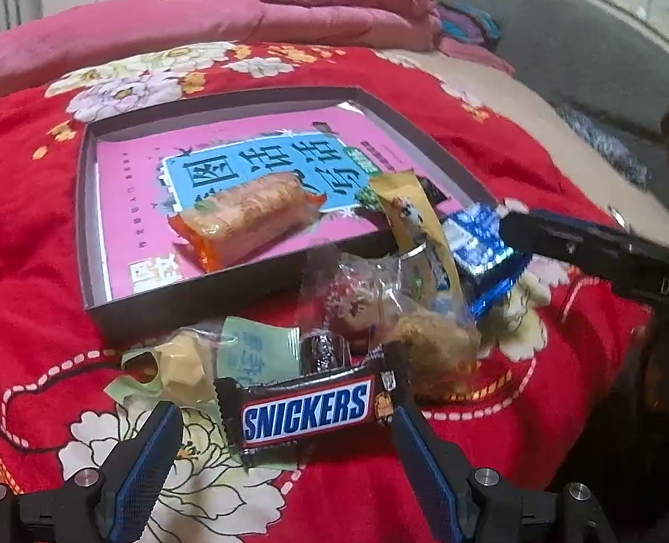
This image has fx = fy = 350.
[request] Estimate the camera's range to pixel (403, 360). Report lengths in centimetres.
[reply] Somewhere near 15.2cm.
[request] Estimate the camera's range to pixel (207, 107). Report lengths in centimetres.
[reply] Somewhere near 30.6cm.
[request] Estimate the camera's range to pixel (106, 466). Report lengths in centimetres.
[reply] Somewhere near 6.3cm.
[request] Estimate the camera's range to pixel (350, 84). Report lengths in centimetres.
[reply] Somewhere near 42.4cm.
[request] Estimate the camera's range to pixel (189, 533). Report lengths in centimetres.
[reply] Somewhere near 10.1cm.
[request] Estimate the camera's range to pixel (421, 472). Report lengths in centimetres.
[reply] Somewhere near 8.2cm.
